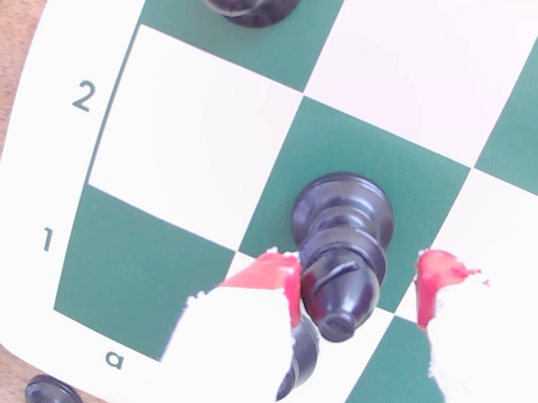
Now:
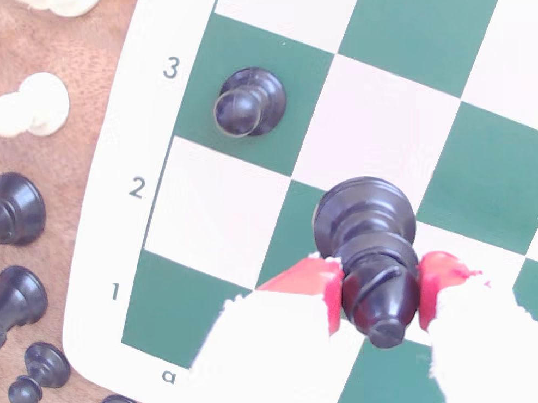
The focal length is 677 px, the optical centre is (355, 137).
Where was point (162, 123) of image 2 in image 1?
[126, 6]
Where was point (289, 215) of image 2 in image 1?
[296, 147]
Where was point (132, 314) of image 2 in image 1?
[68, 272]
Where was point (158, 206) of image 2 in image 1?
[111, 123]
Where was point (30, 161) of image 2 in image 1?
out of view
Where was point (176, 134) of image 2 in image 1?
[143, 22]
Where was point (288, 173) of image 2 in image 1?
[300, 87]
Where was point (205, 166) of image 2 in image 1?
[179, 69]
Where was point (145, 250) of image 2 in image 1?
[89, 185]
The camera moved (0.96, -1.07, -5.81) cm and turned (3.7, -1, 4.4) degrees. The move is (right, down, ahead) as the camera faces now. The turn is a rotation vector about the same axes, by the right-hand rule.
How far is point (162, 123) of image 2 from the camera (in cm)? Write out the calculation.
Same point in image 1: (126, 6)
Lens distortion: too large to triangulate
Depth by eye ≈ 18.6 cm
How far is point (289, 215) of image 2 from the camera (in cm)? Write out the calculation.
Same point in image 1: (296, 147)
Lens distortion: small
Without the rotation = (296, 147) rotated by (-3.7, 1, -4.4) degrees = (310, 195)
Disparity in x = 310 − 289 = 21 px
Pixels from centre = 310 − 355 = -45 px
Depth = (focal length × move right − pixels from centre × move ahead) ÷ disparity = (677 × 0.96 − (-45) × (-5.81)) ÷ 21 = (649.92 − 261.45) ÷ 21 = 388.47 ÷ 21 = 18.5 cm
